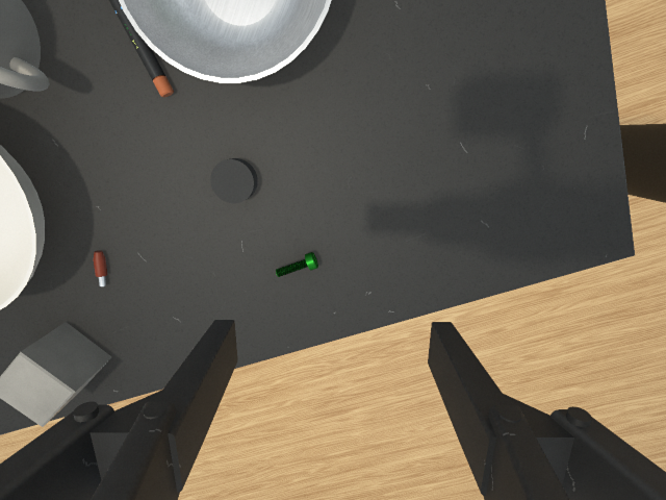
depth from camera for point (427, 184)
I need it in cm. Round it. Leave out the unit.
31
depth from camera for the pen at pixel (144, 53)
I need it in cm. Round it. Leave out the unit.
28
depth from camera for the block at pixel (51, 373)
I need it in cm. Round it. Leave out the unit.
32
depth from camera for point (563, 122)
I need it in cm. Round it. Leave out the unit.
29
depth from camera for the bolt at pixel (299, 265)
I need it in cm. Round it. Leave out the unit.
32
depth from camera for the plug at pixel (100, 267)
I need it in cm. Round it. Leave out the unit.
33
